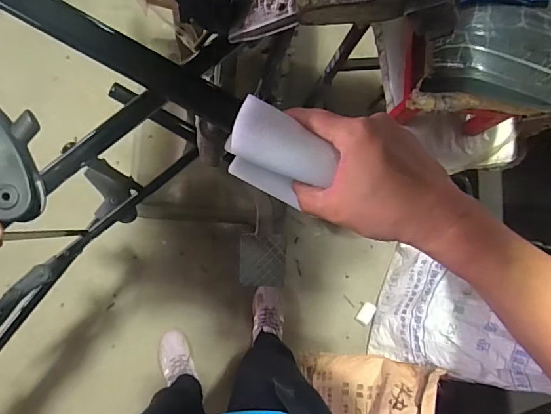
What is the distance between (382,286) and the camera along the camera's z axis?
56.89 inches

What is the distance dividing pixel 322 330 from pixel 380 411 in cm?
31.4

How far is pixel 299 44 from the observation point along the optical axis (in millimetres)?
1507

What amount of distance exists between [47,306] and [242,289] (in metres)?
0.577

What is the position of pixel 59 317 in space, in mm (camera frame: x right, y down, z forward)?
(-638, 327, 1243)

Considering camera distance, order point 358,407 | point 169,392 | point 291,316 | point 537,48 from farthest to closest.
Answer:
point 291,316
point 358,407
point 169,392
point 537,48

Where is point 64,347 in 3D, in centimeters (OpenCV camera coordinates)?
(-62.6, 41.6, 124.6)

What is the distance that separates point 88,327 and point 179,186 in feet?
1.662

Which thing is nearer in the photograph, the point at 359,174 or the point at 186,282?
the point at 359,174

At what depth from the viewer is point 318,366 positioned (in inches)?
53.10

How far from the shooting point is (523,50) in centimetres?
60.7

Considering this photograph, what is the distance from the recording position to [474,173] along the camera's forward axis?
5.097 ft

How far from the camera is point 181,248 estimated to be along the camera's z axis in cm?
132.8

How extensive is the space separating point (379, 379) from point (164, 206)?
0.835 m

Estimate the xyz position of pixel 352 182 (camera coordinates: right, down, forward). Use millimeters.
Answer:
(50, -16, 282)

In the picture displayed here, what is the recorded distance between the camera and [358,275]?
1.439 metres

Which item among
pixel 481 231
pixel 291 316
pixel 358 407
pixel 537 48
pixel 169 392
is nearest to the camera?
pixel 481 231

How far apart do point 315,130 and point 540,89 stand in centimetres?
47.7

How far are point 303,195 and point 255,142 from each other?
0.052 metres

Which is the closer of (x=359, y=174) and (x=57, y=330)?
(x=359, y=174)

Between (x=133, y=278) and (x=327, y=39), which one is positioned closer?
(x=133, y=278)

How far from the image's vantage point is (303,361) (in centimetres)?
136.1

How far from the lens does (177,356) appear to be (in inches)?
48.67
